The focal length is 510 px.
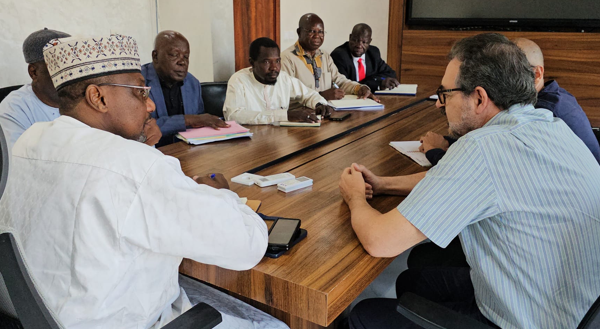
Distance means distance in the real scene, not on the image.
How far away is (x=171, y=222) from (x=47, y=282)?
0.27 metres

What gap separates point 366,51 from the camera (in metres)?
4.66

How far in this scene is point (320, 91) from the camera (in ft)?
13.1

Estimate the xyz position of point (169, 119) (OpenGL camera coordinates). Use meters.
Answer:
(-0.64, 0.22, -2.48)

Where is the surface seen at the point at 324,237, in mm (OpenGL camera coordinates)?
(64, -195, -1345)

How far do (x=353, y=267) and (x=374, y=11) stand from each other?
15.7 feet

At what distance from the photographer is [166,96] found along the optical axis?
10.0 feet

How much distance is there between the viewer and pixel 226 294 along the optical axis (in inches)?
58.2

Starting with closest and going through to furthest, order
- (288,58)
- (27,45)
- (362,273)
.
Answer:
1. (362,273)
2. (27,45)
3. (288,58)

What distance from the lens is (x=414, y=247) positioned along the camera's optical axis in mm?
2156

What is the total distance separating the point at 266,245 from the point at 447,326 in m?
0.43

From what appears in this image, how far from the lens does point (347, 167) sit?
198cm

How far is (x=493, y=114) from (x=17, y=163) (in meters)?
1.17

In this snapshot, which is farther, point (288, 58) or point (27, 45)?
point (288, 58)

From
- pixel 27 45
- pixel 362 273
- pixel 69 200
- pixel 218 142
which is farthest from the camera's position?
pixel 218 142

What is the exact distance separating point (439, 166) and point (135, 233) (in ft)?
2.29

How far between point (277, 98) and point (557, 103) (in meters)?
1.70

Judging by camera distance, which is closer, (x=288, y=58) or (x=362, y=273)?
(x=362, y=273)

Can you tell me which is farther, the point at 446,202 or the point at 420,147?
the point at 420,147

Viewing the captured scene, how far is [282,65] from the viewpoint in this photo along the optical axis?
3.99m

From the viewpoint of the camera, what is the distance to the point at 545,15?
4.59 m

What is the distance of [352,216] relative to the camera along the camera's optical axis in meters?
1.40

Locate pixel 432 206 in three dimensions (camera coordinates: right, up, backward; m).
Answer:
(0.30, -0.10, -1.15)
